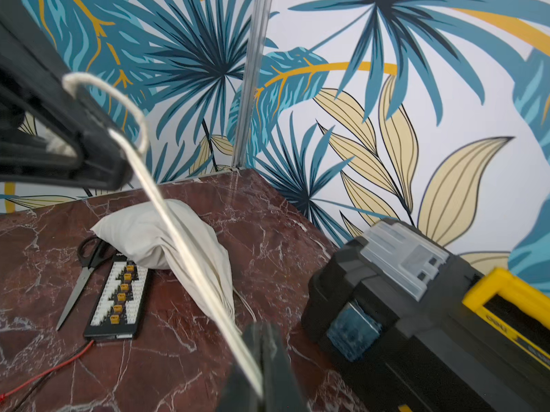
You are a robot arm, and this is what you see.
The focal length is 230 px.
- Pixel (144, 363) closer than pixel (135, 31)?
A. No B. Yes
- B
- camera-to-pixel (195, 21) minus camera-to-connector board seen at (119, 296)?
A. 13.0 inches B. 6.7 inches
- B
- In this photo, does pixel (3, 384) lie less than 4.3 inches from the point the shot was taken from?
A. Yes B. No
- B
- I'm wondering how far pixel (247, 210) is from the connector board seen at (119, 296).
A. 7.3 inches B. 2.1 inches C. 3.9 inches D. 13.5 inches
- D
